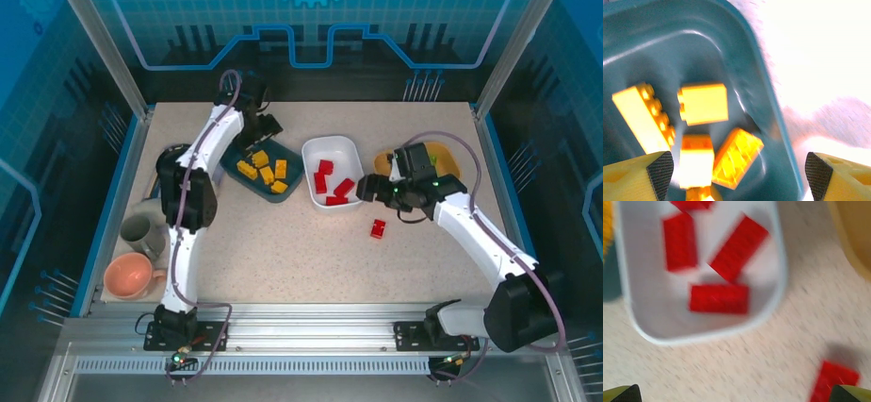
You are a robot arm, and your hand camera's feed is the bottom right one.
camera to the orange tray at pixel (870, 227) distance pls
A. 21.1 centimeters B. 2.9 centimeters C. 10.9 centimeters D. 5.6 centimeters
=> A
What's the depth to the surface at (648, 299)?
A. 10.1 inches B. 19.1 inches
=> A
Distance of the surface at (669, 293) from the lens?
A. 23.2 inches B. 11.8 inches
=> B
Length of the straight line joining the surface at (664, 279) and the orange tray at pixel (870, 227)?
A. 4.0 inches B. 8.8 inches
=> B
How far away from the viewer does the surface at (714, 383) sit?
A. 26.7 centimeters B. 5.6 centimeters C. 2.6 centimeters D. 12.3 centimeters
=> A
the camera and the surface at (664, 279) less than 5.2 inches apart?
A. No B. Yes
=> A
